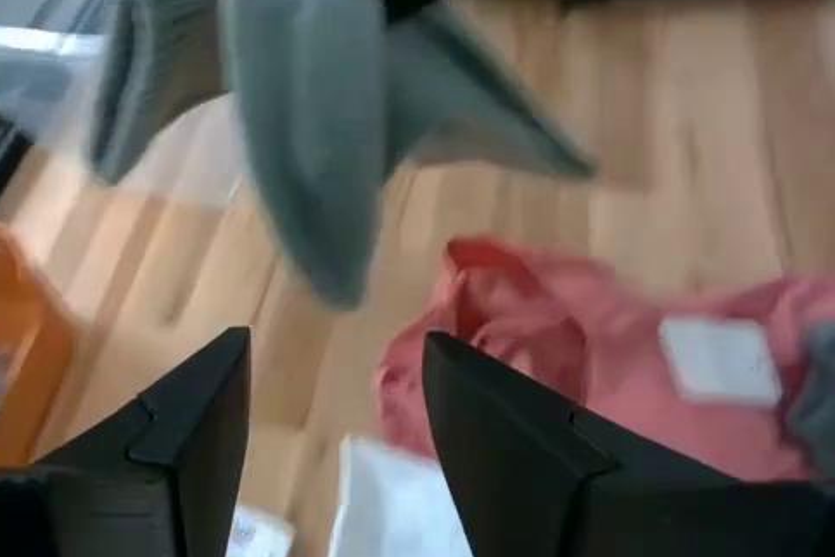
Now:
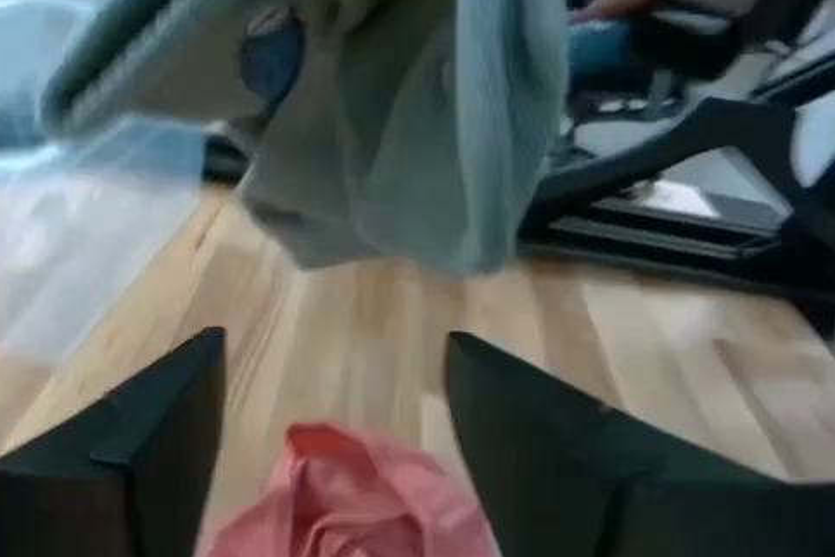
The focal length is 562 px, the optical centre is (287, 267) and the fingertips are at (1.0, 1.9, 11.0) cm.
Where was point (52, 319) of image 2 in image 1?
[210, 169]
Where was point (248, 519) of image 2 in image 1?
[413, 331]
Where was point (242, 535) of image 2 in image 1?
[411, 345]
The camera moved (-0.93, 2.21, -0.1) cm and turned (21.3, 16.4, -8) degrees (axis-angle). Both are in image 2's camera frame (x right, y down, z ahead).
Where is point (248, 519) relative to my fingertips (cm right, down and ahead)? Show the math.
In image 1: (413, 331)
Lens distortion: small
Corrected for the turn = (413, 331) rotated by (-21.3, -16.4, 8) degrees = (227, 568)
Parallax in y = 568 − 519 = 49 px
Pixels from centre = 568 − 267 = 301 px
Depth = (focal length × move down − pixels from centre × move ahead) ÷ parallax = (562 × 2.21 − 301 × (-0.1)) ÷ 49 = (1242.02 − (-30.1)) ÷ 49 = 1272.12 ÷ 49 = 26.0 cm
Right of the camera = (x − centre x) × depth ÷ focal length = (248 − 287) × 26.0 ÷ 562 = -1.8 cm
Down from the camera = (y − centre y) × depth ÷ focal length = (519 − 267) × 26.0 ÷ 562 = 11.7 cm
Offset = (right, down, depth) − fingertips = (-1.8, 11.7, 26.0) − (1.0, 1.9, 11.0) = (-2.8, 9.8, 15.0) cm
Between the fingers? no
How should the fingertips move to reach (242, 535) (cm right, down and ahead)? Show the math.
In image 1: (411, 345)
Lens distortion: small
Corrected for the turn = (411, 345) rotated by (-21.3, -16.4, 8) degrees = (223, 585)
Parallax in y = 585 − 535 = 50 px
Pixels from centre = 585 − 267 = 318 px
Depth = (focal length × move down − pixels from centre × move ahead) ÷ parallax = (562 × 2.21 − 318 × (-0.1)) ÷ 50 = (1242.02 − (-31.8)) ÷ 50 = 1273.82 ÷ 50 = 25.5 cm
Right of the camera = (x − centre x) × depth ÷ focal length = (242 − 287) × 25.5 ÷ 562 = -2.0 cm
Down from the camera = (y − centre y) × depth ÷ focal length = (535 − 267) × 25.5 ÷ 562 = 12.2 cm
Offset = (right, down, depth) − fingertips = (-2.0, 12.2, 25.5) − (1.0, 1.9, 11.0) = (-3.0, 10.3, 14.5) cm
Between the fingers? no
